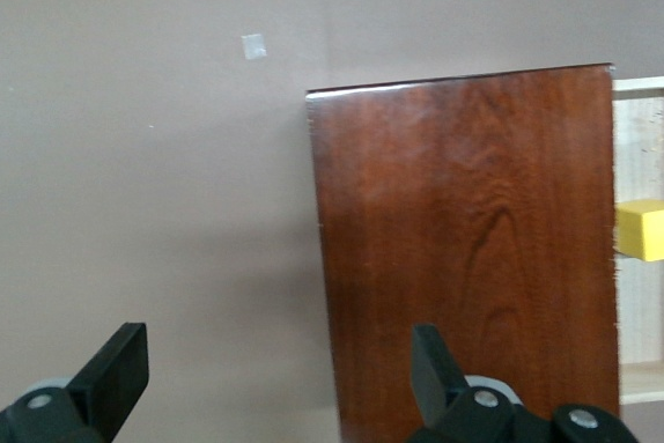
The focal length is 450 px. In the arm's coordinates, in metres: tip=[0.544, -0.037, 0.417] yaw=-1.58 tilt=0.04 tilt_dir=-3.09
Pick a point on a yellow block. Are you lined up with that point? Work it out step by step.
Yellow block: at (646, 222)
Going straight down, the gripper lands at: (300, 176)
Error right in the picture: about 0.334 m
Error up in the picture: about -0.027 m
Picture right, in the arm's axes = (cos(yaw), sin(yaw)) = (cos(-1.58), sin(-1.58)) = (-0.009, -1.000)
Picture up, in the arm's axes = (-sin(yaw), cos(yaw)) = (1.000, -0.009)
Move = error right * picture right + error up * picture up = 0.334 * (-0.009, -1.000) + (-0.027) * (1.000, -0.009) = (-0.030, -0.334) m
Goal = tip + move = (0.544, -0.037) + (-0.030, -0.334) = (0.514, -0.371) m
Length of the move = sqrt((-0.030)^2 + (-0.334)^2) = 0.335 m
Lined up (within 0.02 m)? 0.335 >= 0.02, so no
